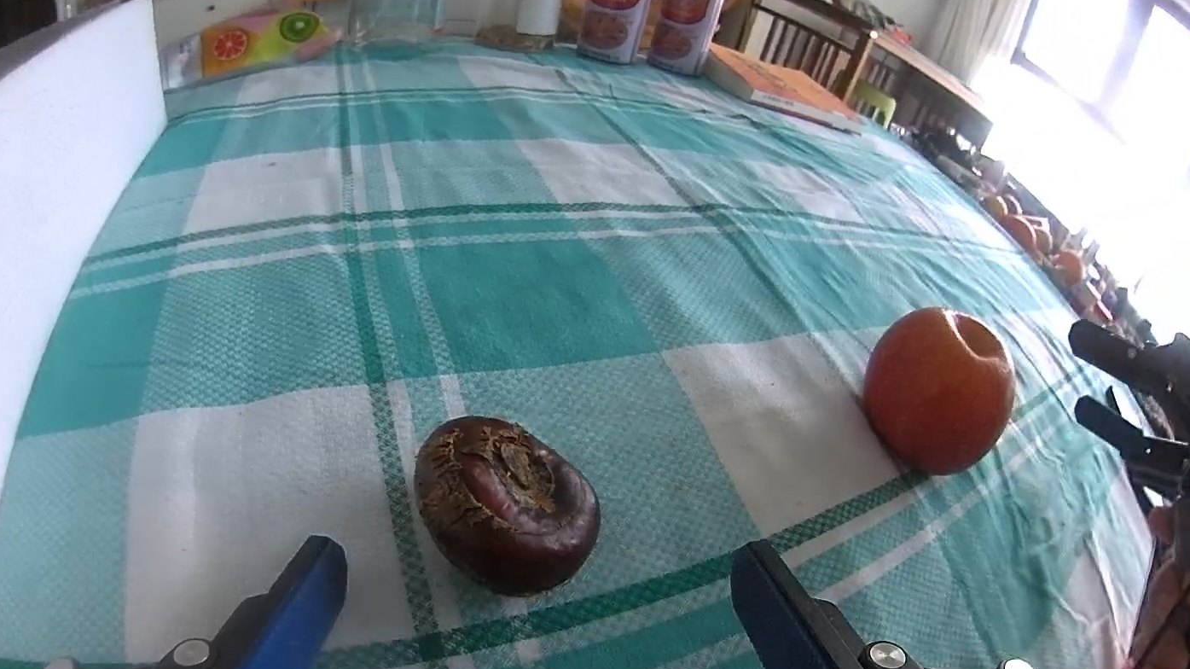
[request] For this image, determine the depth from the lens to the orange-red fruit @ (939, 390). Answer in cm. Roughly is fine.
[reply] 14 centimeters
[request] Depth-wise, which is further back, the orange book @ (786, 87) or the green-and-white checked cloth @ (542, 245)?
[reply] the orange book
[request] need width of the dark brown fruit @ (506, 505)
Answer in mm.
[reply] 45 millimeters
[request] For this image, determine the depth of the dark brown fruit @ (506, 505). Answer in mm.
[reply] 109 millimeters
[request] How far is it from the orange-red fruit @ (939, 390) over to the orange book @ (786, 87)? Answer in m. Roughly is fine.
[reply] 0.52 meters
